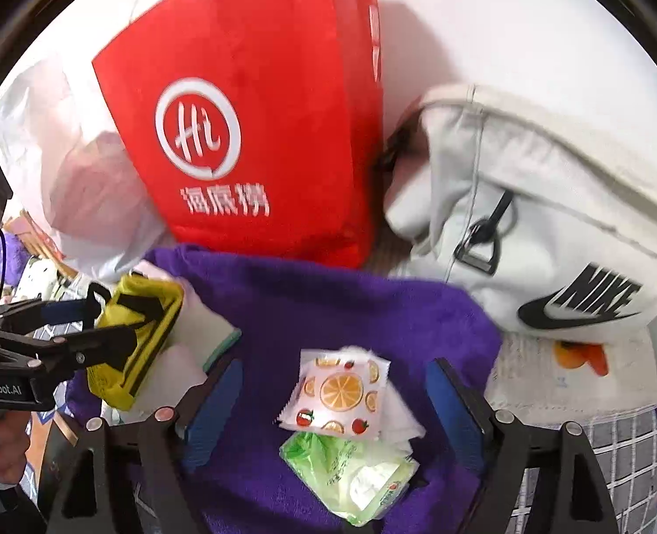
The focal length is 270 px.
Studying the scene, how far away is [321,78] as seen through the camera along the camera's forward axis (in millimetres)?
124

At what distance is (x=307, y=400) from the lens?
0.15 metres

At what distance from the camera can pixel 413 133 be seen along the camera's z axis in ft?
0.64

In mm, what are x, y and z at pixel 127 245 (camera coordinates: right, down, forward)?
(-244, -31, 261)

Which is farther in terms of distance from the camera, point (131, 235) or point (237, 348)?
point (131, 235)

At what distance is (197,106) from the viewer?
0.15 metres

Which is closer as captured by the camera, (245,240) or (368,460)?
(368,460)

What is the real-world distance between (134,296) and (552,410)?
345 mm

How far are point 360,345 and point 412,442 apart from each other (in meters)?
0.08

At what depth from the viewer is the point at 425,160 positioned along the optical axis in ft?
0.61

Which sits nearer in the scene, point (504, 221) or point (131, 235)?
point (504, 221)

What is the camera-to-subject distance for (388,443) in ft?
0.42

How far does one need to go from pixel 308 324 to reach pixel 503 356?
0.554ft

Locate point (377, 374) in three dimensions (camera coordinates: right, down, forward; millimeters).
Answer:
(31, 69, 163)

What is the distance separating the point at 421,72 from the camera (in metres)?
0.19

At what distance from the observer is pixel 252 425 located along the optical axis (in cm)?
16.7

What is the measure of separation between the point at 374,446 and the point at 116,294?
220 millimetres

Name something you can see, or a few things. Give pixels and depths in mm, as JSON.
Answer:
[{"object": "fruit-print tissue pack", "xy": [342, 392], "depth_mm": 152}, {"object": "green tissue pack", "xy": [355, 476], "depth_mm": 118}, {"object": "white Nike bag", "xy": [548, 234], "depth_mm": 131}, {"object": "pouch", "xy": [151, 344], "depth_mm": 147}]
